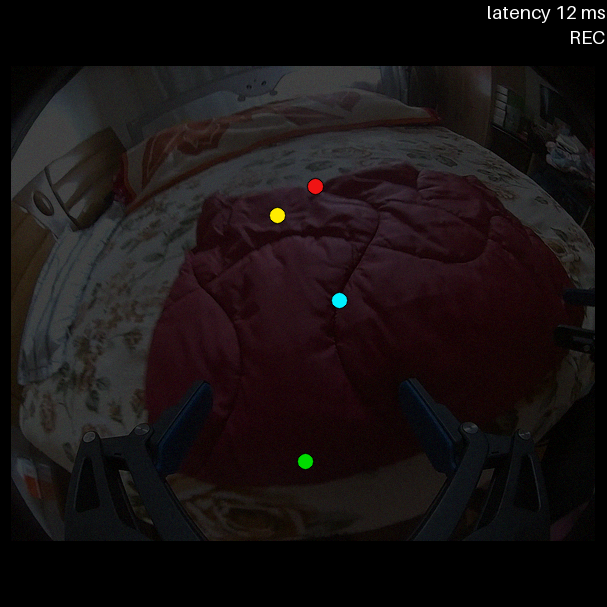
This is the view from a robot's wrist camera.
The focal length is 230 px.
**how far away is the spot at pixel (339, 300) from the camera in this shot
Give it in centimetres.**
14.6 centimeters

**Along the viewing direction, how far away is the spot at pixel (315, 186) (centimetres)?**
46.4 centimeters

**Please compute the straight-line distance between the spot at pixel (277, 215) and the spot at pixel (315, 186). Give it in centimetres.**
30.8 centimeters

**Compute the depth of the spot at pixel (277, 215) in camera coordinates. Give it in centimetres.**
22.3 centimeters

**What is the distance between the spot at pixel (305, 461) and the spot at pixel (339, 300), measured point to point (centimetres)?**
10.6 centimeters

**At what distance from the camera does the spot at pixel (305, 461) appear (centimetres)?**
11.9 centimeters

